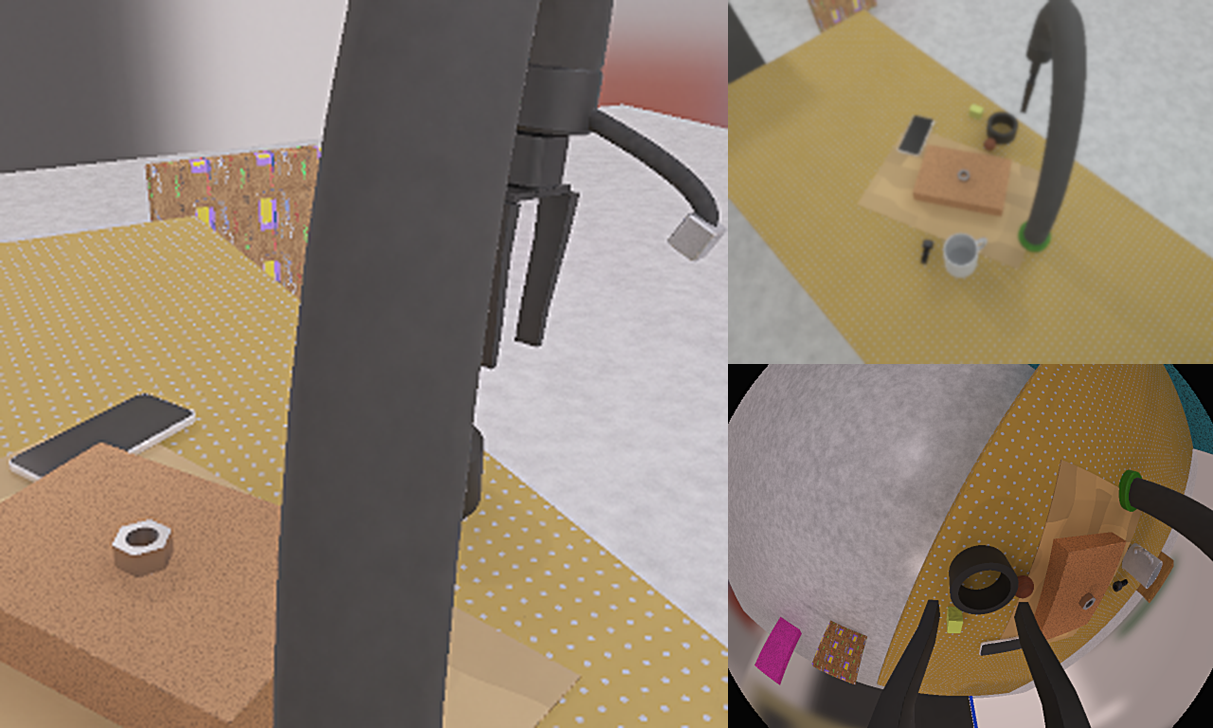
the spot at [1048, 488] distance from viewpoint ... 22cm
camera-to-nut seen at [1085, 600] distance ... 27cm
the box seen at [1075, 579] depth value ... 25cm
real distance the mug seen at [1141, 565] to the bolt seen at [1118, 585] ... 11cm
